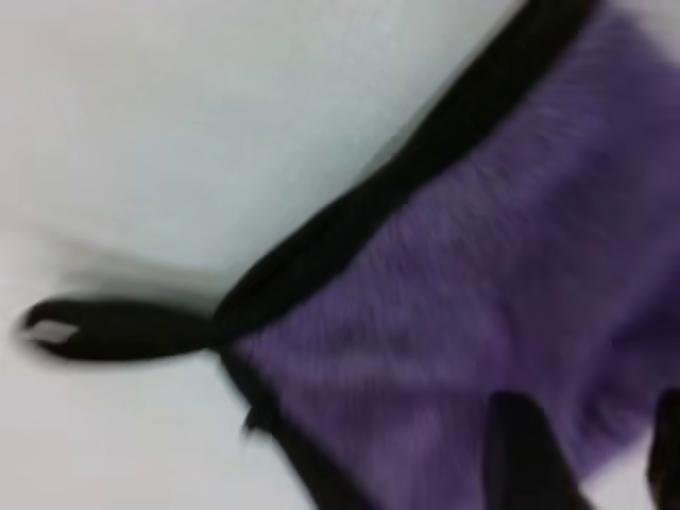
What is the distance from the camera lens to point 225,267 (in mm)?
181

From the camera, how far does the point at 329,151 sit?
6.48 inches

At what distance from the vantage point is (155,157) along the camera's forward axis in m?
0.170

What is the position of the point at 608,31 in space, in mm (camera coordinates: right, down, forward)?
(65, -55, 155)

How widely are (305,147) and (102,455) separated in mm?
134

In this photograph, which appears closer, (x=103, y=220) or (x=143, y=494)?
(x=103, y=220)

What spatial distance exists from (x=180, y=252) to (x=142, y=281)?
0.050ft

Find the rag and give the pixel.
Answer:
[446, 319]

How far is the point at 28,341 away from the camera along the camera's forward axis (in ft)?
0.650

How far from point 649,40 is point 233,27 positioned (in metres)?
0.098

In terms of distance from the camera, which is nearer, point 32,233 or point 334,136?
point 334,136

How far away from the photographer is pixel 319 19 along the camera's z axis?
15.2 cm

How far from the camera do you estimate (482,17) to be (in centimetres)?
14.9

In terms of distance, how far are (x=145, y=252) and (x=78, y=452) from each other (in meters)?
0.087

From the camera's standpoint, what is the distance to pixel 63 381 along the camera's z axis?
0.673ft

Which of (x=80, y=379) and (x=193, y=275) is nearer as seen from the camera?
(x=193, y=275)

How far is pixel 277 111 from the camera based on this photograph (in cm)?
16.1

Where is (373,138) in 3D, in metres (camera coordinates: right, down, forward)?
(0.010, -0.031, 0.163)
